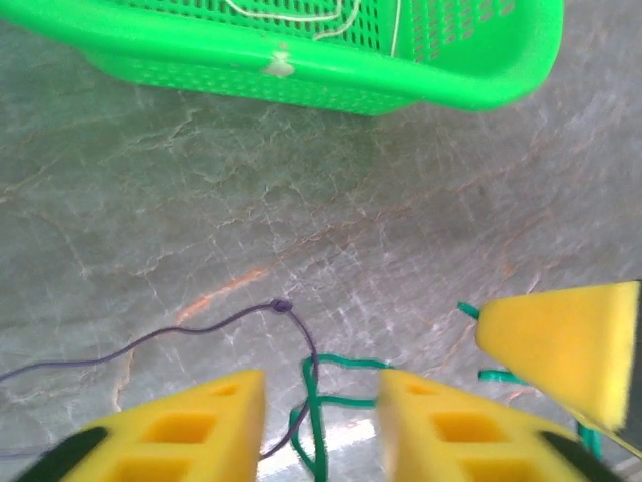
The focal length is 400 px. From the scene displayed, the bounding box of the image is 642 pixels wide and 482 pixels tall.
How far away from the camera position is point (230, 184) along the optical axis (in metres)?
0.222

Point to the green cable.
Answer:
(319,402)

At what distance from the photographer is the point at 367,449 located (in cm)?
23.4

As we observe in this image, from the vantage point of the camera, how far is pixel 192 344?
204mm

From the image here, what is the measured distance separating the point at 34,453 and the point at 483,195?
305 mm

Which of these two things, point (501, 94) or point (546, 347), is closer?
point (546, 347)

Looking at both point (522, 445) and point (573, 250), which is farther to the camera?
point (573, 250)

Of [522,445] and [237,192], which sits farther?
[237,192]

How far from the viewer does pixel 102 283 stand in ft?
0.631

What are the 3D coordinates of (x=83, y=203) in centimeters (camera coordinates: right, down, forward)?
(-11.5, -1.9, 19.3)

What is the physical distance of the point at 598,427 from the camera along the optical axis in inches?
3.63

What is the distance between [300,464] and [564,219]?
279mm

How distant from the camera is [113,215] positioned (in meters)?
0.198

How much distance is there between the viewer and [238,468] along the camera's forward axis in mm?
75

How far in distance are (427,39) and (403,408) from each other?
0.813 feet

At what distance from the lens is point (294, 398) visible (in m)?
0.221

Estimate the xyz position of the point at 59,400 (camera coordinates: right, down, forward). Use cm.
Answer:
(-11.8, 7.3, 18.0)
